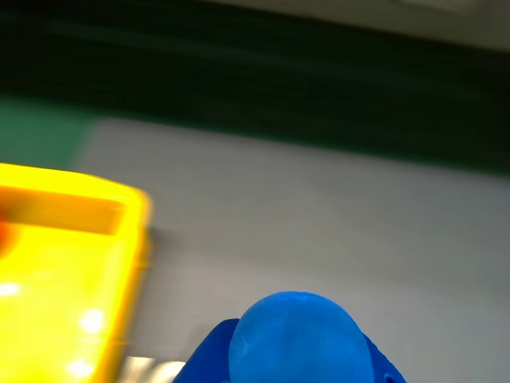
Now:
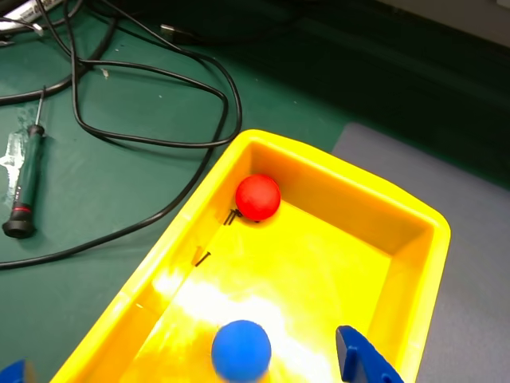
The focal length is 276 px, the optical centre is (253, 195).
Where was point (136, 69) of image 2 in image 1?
out of view
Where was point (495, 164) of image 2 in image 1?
[252, 126]
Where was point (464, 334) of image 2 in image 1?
[228, 293]
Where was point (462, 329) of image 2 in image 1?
[226, 288]
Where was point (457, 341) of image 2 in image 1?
[221, 303]
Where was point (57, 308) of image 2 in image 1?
out of view
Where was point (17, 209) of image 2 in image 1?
out of view
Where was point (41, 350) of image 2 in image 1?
out of view
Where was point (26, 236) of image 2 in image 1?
out of view
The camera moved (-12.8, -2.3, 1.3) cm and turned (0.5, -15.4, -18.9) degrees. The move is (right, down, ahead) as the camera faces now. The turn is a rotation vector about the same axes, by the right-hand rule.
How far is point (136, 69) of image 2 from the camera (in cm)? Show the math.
Match in image 1: out of view, so can't triangulate
Estimated depth: about 29.1 cm
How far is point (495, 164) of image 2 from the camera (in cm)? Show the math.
Match in image 1: (252, 126)
Lens distortion: small
With the camera's turn undone = (252, 126) rotated by (-0.5, 15.4, 18.9) degrees = (350, 141)
Disparity in x = 350 - 495 = -145 px
Pixels from centre = 350 - 253 = 97 px
Depth = (focal length * move right - pixels from centre * move ahead) / disparity = (276 * (-12.8) - 97 * 1.3) / (-145) = (-3532.8 - 126.1) / (-145) = -3658.9 / (-145) = 25.2 cm
